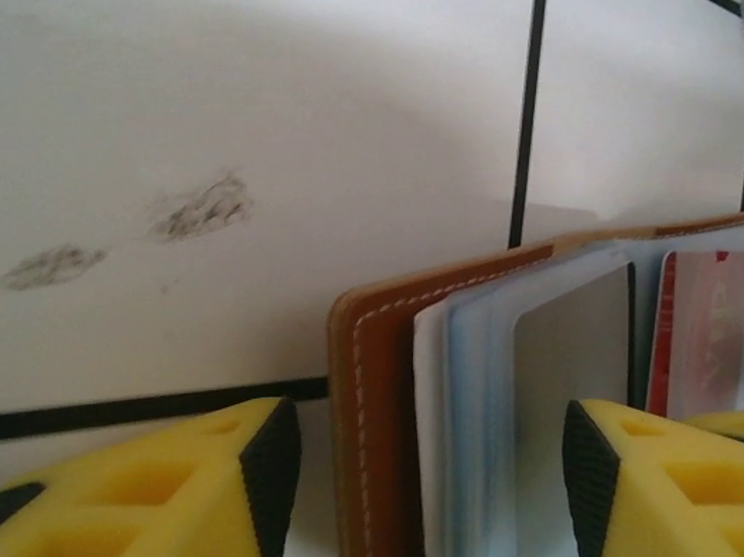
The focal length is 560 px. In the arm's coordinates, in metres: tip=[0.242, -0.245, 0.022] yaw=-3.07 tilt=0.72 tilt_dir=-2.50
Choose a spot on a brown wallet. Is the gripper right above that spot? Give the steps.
Brown wallet: at (362, 416)
Going straight down, the gripper lands at: (431, 424)
Error right in the picture ≈ -0.018 m
Error up in the picture ≈ 0.010 m
Picture right, in the arm's axes = (cos(yaw), sin(yaw)) = (cos(-3.07), sin(-3.07)) = (-0.997, -0.072)
Picture up, in the arm's axes = (-sin(yaw), cos(yaw)) = (0.072, -0.997)
Move = error right * picture right + error up * picture up = -0.018 * (-0.997, -0.072) + 0.010 * (0.072, -0.997) = (0.019, -0.009) m
Target = tip + move = (0.242, -0.245) + (0.019, -0.009) = (0.261, -0.254) m
Distance to move = sqrt(0.019^2 + (-0.009)^2) = 0.021 m
Lined up (within 0.02 m)? 0.021 >= 0.02, so no
